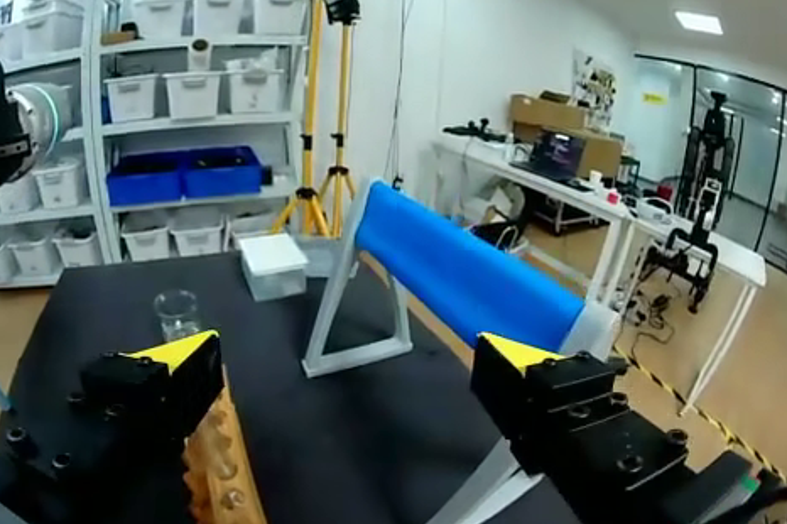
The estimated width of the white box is eleven centimetres.
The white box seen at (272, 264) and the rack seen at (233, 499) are forty-three centimetres apart.
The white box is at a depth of sixty-one centimetres.
